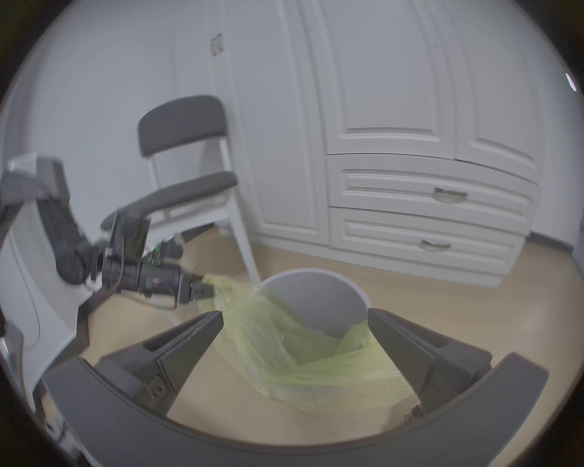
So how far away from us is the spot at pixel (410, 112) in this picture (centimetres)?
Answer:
29.9 centimetres
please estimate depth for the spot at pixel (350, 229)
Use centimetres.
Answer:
57.5 centimetres
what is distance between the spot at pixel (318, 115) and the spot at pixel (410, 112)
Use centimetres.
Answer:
27.1 centimetres
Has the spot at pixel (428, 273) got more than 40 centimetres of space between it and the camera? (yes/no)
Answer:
yes
